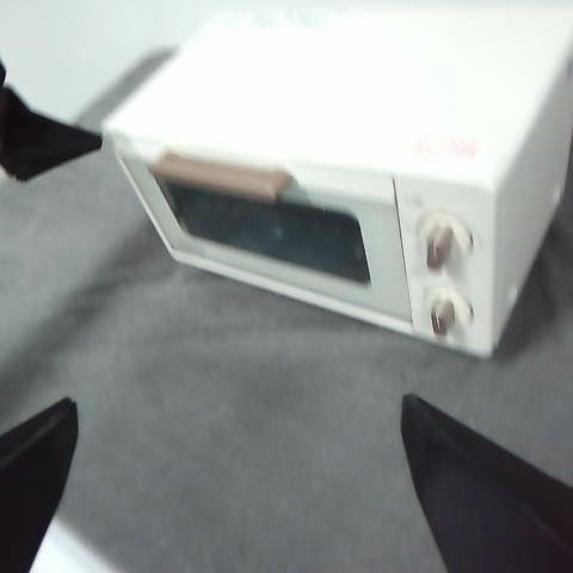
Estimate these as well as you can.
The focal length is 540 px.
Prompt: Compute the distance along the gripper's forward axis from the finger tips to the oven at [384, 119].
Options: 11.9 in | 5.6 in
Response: 11.9 in

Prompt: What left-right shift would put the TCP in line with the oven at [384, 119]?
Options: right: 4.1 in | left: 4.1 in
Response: right: 4.1 in

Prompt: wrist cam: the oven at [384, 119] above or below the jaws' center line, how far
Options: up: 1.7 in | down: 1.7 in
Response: up: 1.7 in

